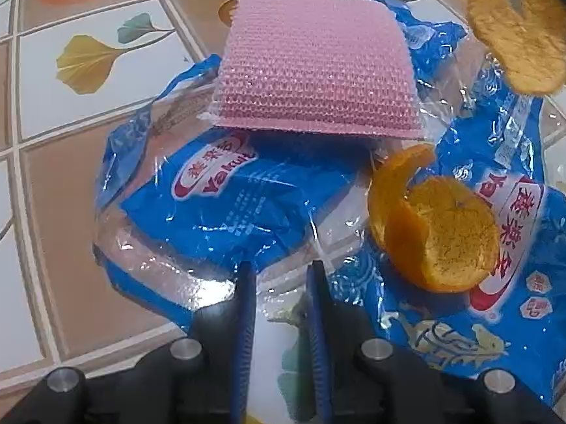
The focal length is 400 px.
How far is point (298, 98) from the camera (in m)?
0.150
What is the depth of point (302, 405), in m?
0.109
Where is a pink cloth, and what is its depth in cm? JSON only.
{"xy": [308, 62], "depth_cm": 15.5}
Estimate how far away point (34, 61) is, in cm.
17.9
